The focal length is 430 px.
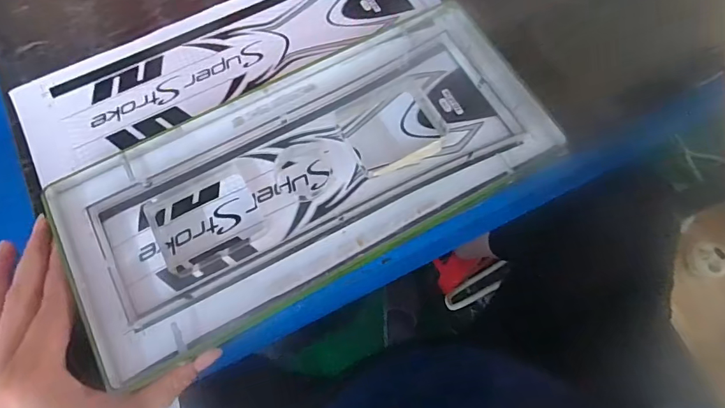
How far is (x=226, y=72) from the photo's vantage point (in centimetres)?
31.5

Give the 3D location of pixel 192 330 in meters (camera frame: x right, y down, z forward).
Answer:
(-0.097, 0.072, 0.240)

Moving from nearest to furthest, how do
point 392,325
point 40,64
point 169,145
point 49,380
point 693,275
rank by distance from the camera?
point 49,380
point 169,145
point 40,64
point 693,275
point 392,325

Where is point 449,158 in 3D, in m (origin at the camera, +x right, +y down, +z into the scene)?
(0.055, -0.029, 0.276)

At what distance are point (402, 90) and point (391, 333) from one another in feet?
3.534

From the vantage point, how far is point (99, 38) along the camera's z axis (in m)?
0.321

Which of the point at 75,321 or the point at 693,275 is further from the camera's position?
the point at 693,275

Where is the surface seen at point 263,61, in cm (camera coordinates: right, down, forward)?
(-7.4, -10.6, 32.0)

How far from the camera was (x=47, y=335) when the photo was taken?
223mm

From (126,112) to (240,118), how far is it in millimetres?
86

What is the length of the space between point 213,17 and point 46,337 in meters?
0.249

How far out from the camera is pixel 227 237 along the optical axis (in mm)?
268

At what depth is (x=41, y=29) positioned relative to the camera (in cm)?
32.5

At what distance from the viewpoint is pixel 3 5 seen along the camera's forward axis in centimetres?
33.6

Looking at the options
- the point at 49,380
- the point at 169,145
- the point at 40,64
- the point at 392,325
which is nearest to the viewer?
the point at 49,380

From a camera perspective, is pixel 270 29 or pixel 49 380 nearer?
pixel 49 380

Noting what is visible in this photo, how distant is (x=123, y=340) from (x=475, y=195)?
0.749ft

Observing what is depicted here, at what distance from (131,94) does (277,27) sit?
0.119 meters

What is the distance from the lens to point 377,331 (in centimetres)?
127.4

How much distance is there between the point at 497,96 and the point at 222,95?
0.193m

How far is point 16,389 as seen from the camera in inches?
8.05

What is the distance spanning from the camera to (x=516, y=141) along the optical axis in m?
0.288

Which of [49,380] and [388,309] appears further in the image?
[388,309]
